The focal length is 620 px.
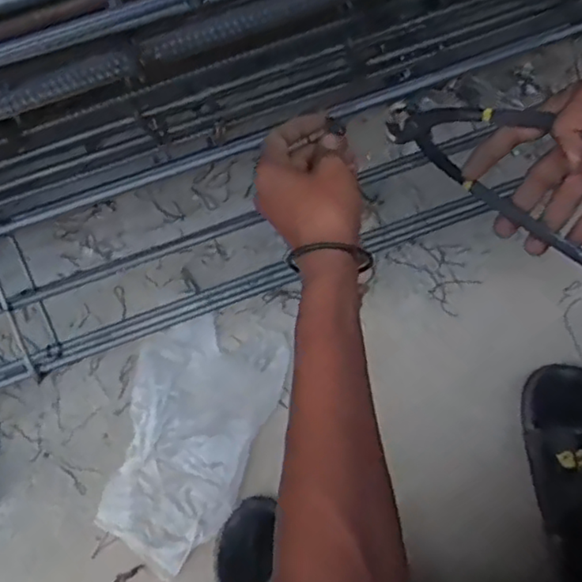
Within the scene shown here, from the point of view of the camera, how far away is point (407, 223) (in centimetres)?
55.7

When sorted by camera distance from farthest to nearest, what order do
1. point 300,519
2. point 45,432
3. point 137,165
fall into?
point 45,432 → point 137,165 → point 300,519

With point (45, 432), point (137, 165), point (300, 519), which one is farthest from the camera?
point (45, 432)

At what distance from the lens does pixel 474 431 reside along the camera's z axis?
65.2 centimetres

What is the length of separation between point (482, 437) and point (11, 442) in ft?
1.585

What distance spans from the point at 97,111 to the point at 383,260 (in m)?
0.341

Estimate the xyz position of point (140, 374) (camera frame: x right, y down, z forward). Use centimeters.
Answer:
(-15.9, 8.6, 64.9)

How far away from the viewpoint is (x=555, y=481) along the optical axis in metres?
0.607

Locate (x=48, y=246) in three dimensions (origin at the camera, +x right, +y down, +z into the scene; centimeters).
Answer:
(-27.8, -5.2, 69.4)

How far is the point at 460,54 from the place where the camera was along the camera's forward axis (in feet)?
2.079

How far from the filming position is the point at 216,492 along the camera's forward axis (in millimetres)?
619

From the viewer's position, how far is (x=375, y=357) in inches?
26.20

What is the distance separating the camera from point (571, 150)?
410mm

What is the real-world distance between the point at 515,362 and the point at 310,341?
362 mm

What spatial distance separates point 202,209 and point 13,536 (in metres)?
0.391

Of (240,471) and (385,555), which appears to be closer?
(385,555)

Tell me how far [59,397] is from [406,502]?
14.57 inches

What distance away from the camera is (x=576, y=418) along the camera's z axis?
625mm

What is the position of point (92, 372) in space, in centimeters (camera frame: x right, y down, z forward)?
(-21.3, 8.7, 66.1)

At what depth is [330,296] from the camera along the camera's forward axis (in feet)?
1.319

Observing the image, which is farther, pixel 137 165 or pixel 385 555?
pixel 137 165

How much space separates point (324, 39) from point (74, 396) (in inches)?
17.25

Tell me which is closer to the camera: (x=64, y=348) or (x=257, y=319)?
(x=64, y=348)
